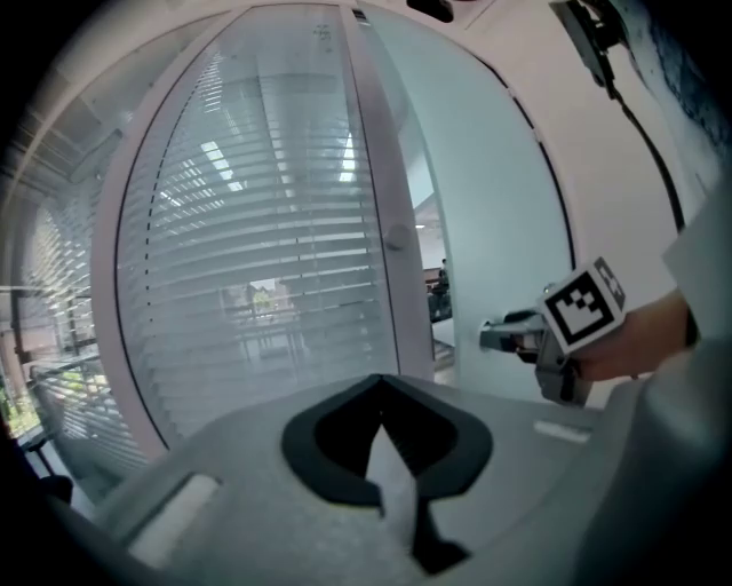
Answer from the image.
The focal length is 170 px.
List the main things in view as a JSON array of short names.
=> ["glass panel", "window blinds", "pale door", "marker cube", "hand", "black gripper fingers", "black cable"]
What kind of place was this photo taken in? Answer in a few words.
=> Indoors, an office-like building
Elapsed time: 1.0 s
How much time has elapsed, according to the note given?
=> The elapsed time is 1.0 s.
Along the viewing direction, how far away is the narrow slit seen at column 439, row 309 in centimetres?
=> 332.3
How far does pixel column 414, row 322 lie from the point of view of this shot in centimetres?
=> 21.8
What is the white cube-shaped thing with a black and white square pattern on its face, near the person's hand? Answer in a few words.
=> A fiducial marker cube
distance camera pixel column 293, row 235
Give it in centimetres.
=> 17.6
